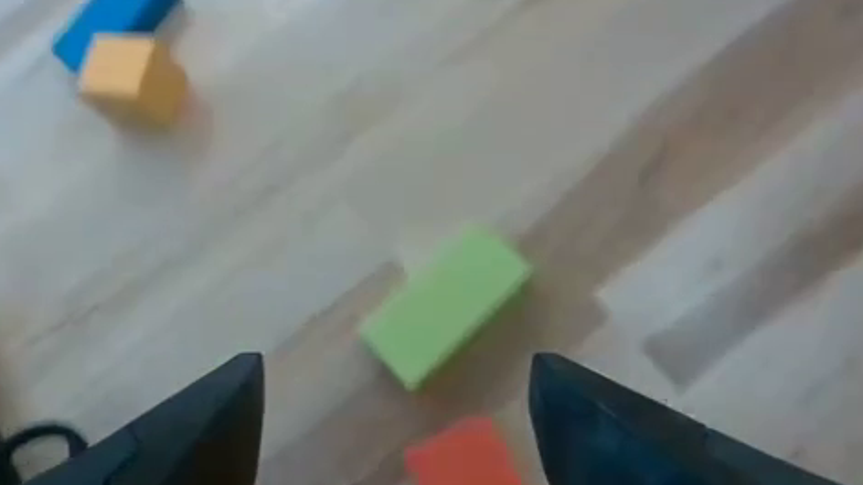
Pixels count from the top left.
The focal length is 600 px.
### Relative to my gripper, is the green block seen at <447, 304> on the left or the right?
That's right.

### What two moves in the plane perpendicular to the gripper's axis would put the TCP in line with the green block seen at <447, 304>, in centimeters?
To line the gripper up with the green block seen at <447, 304> in its own frame, it should move 2.4 cm to the right and 2.5 cm down.

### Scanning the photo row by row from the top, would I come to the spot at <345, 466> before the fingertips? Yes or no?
No.

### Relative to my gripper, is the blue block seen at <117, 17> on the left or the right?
That's left.

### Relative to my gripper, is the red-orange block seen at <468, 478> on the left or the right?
That's right.

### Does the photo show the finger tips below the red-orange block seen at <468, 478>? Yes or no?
No.

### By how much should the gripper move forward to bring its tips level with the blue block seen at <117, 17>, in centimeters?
The blue block seen at <117, 17>: 20.0 cm.

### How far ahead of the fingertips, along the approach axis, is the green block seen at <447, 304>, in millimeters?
Approx. 99 mm.

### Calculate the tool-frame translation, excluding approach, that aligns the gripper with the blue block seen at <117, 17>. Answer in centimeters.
In gripper coordinates, pointing the fingers straight at the blue block seen at <117, 17> calls for a shift of 11.8 cm to the left and 7.6 cm up.

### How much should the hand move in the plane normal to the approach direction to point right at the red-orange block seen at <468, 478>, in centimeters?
It's 2.7 cm to the right and 6.5 cm down in the gripper's frame.

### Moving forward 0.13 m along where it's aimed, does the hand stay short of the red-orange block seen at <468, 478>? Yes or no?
No

